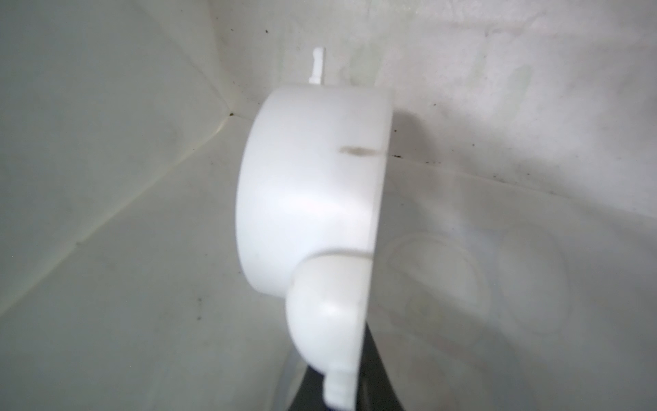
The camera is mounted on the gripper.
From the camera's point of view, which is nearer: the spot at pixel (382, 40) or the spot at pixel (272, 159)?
the spot at pixel (272, 159)
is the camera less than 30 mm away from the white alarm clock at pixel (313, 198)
no
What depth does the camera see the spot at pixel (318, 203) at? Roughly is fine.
64 mm
